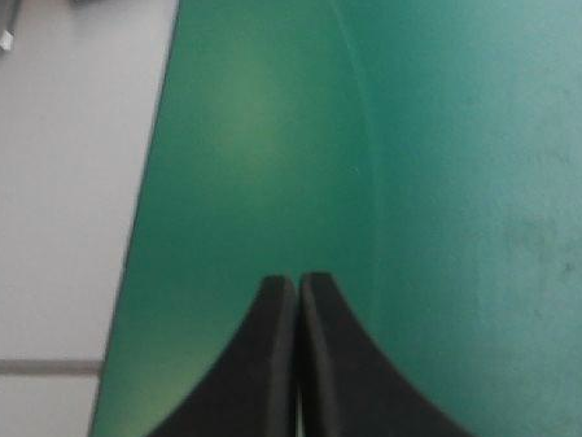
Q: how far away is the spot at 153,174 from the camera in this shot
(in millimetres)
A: Roughly 527 millimetres from the viewpoint.
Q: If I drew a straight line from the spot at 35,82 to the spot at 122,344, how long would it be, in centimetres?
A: I get 143.6 centimetres.
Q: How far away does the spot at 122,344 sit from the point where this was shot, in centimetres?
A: Roughly 48.9 centimetres from the viewpoint.
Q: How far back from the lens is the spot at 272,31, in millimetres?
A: Estimated at 539 millimetres.
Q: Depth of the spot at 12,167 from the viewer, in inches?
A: Somewhere near 64.9 inches.
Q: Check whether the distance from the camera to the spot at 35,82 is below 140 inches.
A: Yes.
